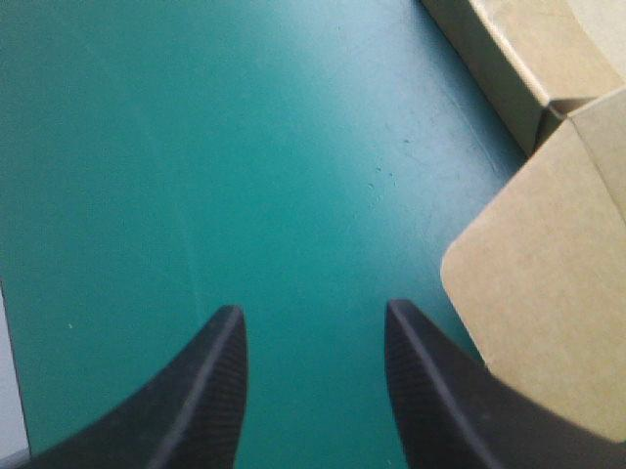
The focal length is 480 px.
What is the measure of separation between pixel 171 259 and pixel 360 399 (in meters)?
0.19

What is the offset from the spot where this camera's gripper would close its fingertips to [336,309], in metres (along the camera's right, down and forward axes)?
(0.019, 0.041, 0.236)

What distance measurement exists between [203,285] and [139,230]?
84 mm

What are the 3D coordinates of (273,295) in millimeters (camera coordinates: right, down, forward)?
(-28, 66, 374)

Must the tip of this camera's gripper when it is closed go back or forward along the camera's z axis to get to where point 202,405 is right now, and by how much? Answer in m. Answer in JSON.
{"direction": "back", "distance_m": 0.040}

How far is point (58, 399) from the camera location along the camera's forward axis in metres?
0.42

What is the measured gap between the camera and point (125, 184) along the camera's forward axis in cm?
44.2

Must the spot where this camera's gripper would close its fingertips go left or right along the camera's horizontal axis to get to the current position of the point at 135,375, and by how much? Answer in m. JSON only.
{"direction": "left", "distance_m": 0.143}

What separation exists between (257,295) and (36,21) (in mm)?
398

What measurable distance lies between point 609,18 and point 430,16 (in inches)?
4.80

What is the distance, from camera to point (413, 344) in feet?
0.30

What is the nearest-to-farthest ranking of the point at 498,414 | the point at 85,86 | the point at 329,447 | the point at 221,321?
1. the point at 498,414
2. the point at 221,321
3. the point at 329,447
4. the point at 85,86

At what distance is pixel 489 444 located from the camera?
0.201 feet

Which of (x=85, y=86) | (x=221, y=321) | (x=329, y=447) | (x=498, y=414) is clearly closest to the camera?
(x=498, y=414)

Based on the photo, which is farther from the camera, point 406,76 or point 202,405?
point 406,76

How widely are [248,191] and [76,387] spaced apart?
22.1 cm

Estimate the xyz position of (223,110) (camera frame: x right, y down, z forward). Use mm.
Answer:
(-75, -88, 425)

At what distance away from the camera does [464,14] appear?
1.027ft

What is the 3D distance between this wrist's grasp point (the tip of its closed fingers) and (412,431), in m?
0.03

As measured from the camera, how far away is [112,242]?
0.43 metres

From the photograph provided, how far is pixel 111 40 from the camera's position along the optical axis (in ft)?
1.59

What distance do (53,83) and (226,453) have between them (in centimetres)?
50.1

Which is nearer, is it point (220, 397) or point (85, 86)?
point (220, 397)

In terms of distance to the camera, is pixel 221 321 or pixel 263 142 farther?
pixel 263 142

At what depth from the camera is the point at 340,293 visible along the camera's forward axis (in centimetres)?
35.8

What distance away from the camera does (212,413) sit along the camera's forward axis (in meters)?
0.09

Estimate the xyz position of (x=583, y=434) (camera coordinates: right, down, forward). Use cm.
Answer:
(3.6, 3.0, 6.4)
